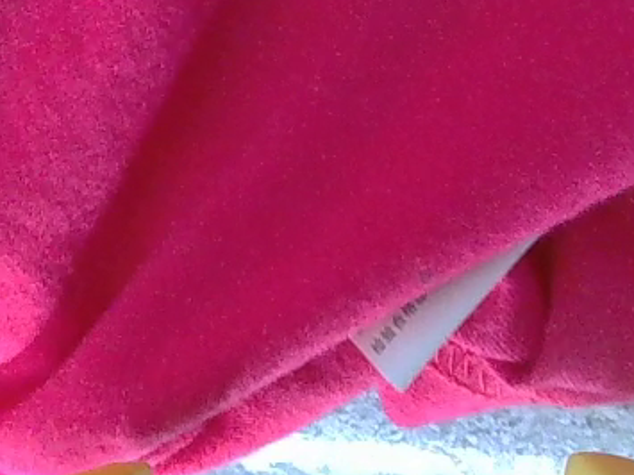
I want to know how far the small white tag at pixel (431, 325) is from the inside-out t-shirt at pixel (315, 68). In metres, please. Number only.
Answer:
0.038
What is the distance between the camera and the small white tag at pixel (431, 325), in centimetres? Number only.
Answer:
9.3
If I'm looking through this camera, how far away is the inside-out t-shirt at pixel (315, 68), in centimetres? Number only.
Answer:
9.4
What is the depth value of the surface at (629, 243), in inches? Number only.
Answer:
3.5
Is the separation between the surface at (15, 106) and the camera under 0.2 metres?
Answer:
yes
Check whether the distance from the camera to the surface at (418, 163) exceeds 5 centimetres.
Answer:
yes
